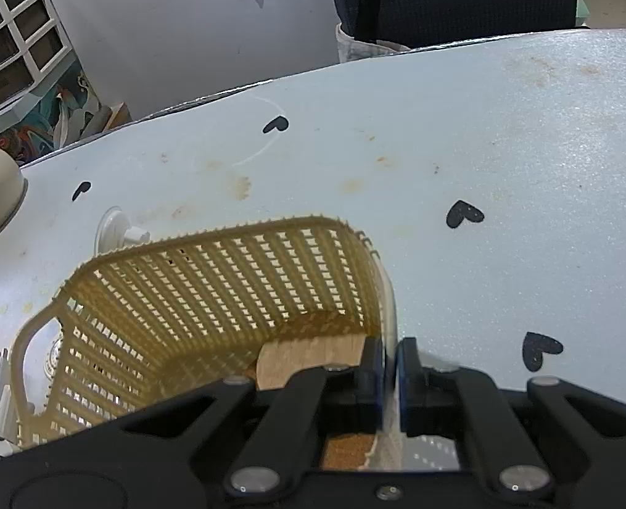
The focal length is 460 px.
Question: How far back from the cream woven basket at (211, 287) is the spot at pixel (418, 33) along the optical axis, in inches?
Answer: 13.3 inches

Question: Is the spot at pixel (166, 287) less than 6 inches from the camera? Answer yes or no.
Answer: no

Question: Camera-to-spot at pixel (509, 130) range, in inches?
Answer: 13.8 inches

Question: Determine the distance from the spot at pixel (333, 88) to the cream woven basket at (211, 287). Report lengths in inches.
Answer: 11.6 inches

Question: Would you say the spot at pixel (139, 112) lies more than 120 inches from where the camera is? Answer yes or no.
Answer: no

Question: What distance separates the spot at pixel (333, 88) from the camera, in inches?
Answer: 18.4 inches

Question: How far is the spot at pixel (330, 279) located from the spot at pixel (166, 287), in inches?
Answer: 3.9 inches

Question: I want to know how far the spot at pixel (330, 279) is from the camera. Report lengths in inches.
Answer: 9.5 inches

